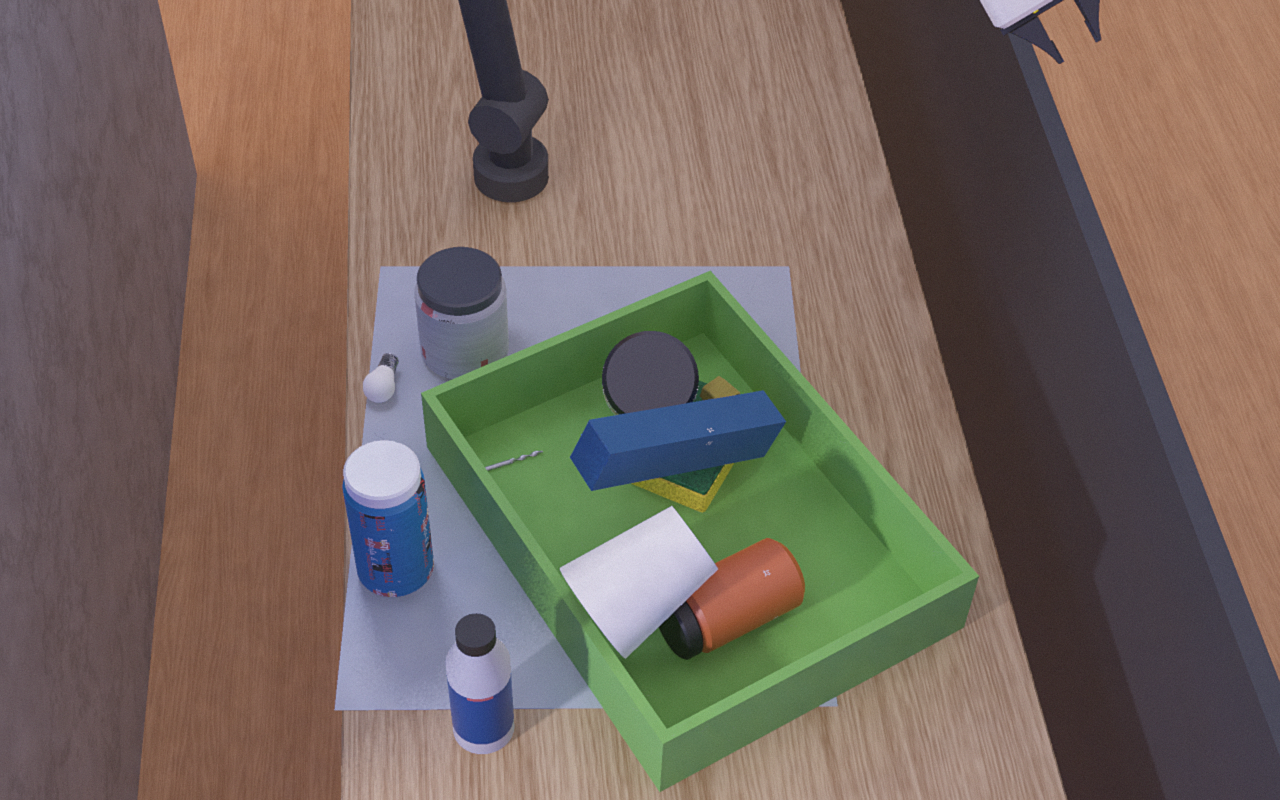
how far away is the cup near x=639, y=578 from the camera in this shot

About 135 centimeters.

Tell me the distance from the viewpoint to the box near x=676, y=439.

About 144 centimeters.

With pixel x=483, y=620 as zero, what's the depth of pixel x=487, y=534?

About 22 centimeters.

Report the point-to-point distance between the cup near x=639, y=578 and the box near x=676, y=439.

About 15 centimeters.

From the camera's point of view, is the can near x=649, y=373 more than 300 centimeters away? Return a boolean.

False

how far away is the jar near x=736, y=599 from the camera in this shot

About 141 centimeters.

In terms of depth, which comes first from the camera: pixel x=5, y=6 or pixel x=102, y=502?

Pixel x=5, y=6.

Next: pixel x=652, y=423 or pixel x=518, y=40, which is closer to the camera?

Pixel x=652, y=423.

